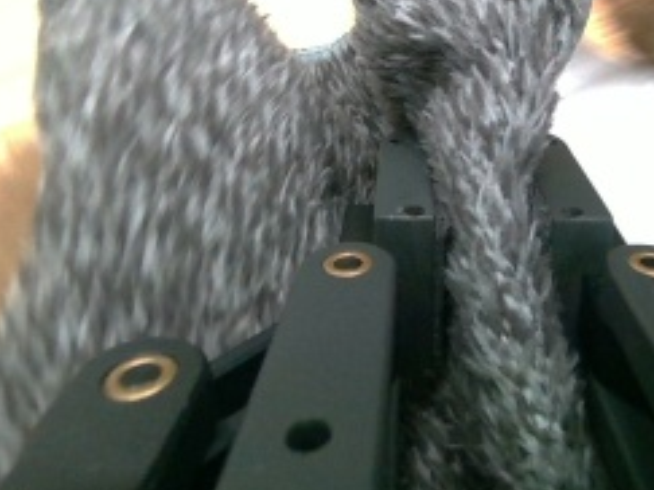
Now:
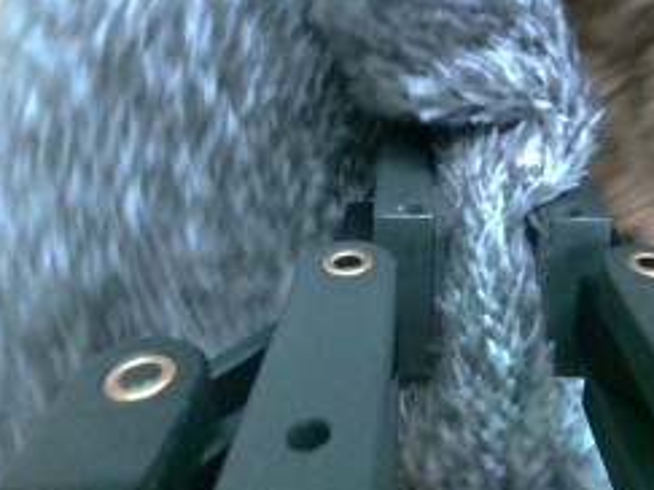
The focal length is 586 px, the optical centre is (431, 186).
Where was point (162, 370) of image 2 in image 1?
on the gripper
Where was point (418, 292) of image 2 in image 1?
moved
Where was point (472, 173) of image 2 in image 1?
moved
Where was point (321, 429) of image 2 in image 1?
on the gripper
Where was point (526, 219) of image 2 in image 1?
moved
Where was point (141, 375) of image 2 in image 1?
on the gripper
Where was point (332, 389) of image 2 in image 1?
on the gripper
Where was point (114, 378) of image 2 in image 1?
on the gripper
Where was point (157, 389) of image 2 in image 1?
on the gripper
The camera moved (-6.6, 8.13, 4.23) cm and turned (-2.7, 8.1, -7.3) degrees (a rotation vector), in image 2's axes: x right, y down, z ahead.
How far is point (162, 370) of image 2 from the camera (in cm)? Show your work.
Same point in image 1: it moves with the camera, so can't triangulate
Depth: about 6.2 cm
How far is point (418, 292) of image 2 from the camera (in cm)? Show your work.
Same point in image 1: it moved, so can't triangulate
Depth: about 8.6 cm
